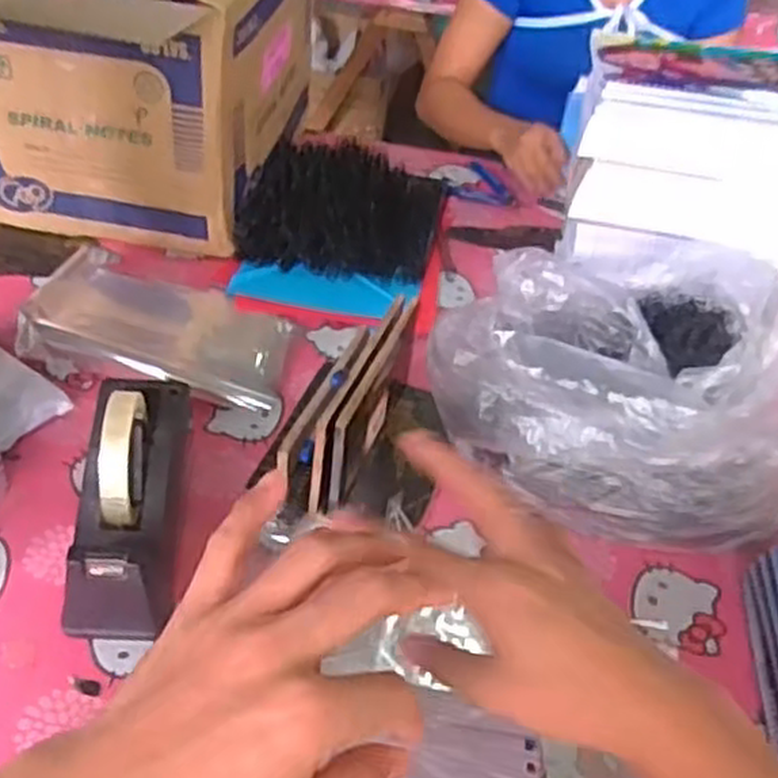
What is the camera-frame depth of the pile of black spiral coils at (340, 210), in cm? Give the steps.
Edges: (243, 197), (439, 221)
Physical size across the view ≈ 25.3 cm
Size in pixels = √((439 − 243)² + (221 − 197)²) = 197 px
Focal length ≈ 890 px
Distance = focal length × physical size / size in pixels = 890 × 25.3 / 197 = 114.3 cm
